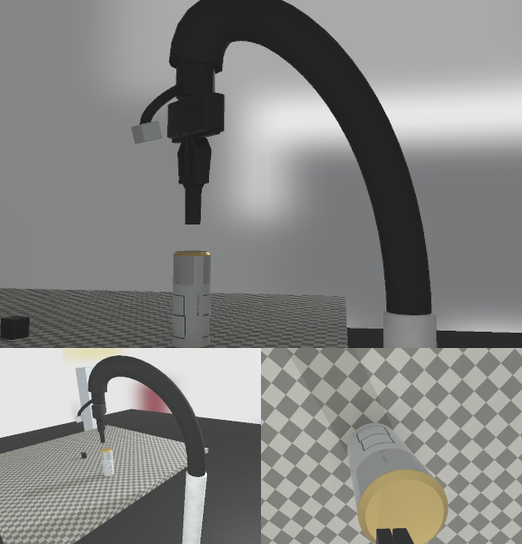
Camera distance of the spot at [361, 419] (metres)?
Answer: Its depth is about 0.283 m.
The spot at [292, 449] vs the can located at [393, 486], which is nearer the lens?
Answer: The can located at [393, 486] is the nearer one.
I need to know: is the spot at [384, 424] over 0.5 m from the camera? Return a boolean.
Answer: False
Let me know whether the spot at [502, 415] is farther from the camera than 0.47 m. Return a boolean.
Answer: False
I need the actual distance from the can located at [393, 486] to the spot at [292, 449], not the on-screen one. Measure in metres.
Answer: Roughly 0.155 m in a straight line.
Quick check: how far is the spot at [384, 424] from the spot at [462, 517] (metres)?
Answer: Estimated: 0.141 m.
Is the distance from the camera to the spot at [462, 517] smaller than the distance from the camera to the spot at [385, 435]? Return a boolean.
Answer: False
